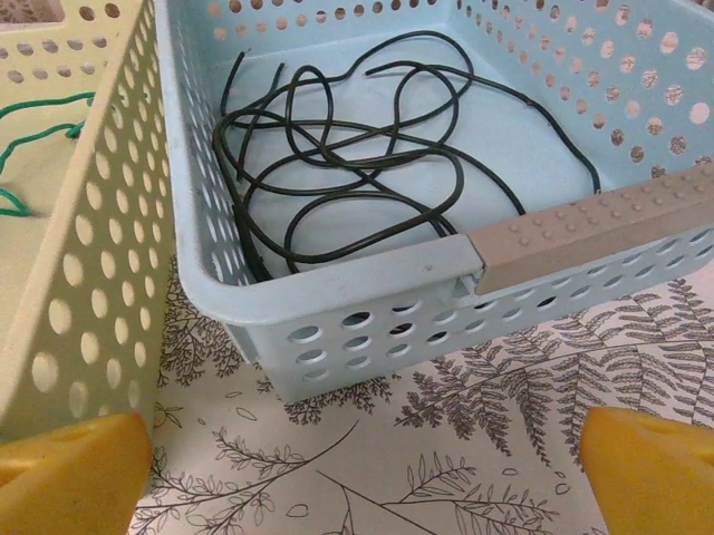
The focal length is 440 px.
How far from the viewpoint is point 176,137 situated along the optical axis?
0.127m

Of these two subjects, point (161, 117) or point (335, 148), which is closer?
point (161, 117)

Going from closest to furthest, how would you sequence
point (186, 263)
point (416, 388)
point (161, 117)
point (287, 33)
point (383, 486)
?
1. point (186, 263)
2. point (383, 486)
3. point (416, 388)
4. point (161, 117)
5. point (287, 33)

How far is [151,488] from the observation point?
145 millimetres

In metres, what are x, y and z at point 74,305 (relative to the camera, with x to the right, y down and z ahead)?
(-0.070, 0.010, 0.105)

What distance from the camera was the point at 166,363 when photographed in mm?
173

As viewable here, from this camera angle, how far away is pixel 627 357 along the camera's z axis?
0.559ft

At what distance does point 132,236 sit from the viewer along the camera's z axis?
5.90 inches

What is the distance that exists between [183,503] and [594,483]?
12.4 cm

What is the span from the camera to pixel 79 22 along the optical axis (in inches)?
10.22

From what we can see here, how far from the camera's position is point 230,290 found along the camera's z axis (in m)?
0.093

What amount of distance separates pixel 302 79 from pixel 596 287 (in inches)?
9.25

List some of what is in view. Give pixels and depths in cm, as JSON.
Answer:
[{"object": "blue basket", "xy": [334, 291], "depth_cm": 9.4}]

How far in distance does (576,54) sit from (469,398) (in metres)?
0.194

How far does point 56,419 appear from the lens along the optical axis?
9.3 centimetres

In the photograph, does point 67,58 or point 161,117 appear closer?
point 161,117

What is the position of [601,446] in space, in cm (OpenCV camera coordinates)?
(4.9, 3.6, 8.7)

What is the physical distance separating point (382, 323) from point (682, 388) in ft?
0.404
